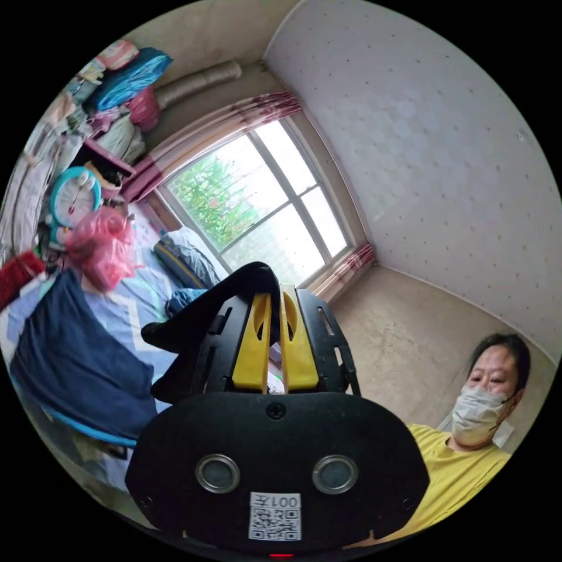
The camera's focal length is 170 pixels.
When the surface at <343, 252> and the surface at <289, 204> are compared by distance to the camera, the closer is the surface at <289, 204>.
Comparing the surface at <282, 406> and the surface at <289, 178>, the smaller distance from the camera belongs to the surface at <282, 406>.
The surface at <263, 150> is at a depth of 2.06 meters.
